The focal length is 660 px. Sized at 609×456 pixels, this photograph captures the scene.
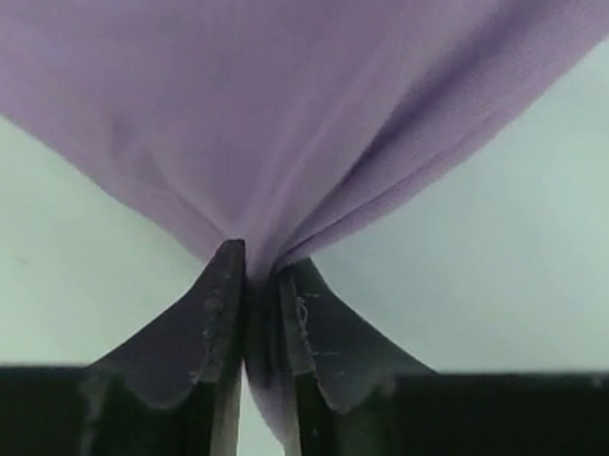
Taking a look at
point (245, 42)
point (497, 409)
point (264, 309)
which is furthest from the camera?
point (245, 42)

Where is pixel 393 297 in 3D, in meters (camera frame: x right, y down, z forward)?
(0.032, 0.024, 0.242)

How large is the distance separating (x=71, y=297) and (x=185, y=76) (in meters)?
0.145

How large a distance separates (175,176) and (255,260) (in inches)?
4.15

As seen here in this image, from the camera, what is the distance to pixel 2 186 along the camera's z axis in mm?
286

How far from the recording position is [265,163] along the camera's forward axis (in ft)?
0.683

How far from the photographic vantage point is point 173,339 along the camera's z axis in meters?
0.089

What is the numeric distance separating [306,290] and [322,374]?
34 mm

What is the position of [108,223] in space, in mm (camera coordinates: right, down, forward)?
(-83, -3, 273)

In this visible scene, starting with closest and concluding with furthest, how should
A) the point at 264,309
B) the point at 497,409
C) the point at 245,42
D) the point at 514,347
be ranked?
the point at 497,409, the point at 264,309, the point at 245,42, the point at 514,347

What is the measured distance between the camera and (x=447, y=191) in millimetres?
215

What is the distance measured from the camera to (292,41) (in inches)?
7.57

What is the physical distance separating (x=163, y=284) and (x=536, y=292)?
148 mm

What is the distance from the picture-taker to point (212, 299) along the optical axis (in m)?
0.106

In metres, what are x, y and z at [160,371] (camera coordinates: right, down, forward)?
(-0.017, 0.017, 0.077)

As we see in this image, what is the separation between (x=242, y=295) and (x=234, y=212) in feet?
0.341

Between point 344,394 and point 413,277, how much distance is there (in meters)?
0.171

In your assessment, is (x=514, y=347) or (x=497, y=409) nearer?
(x=497, y=409)

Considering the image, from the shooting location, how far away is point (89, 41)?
213 millimetres

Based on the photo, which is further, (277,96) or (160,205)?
(160,205)

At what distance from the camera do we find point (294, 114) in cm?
19.8

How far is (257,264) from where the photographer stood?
0.131 m
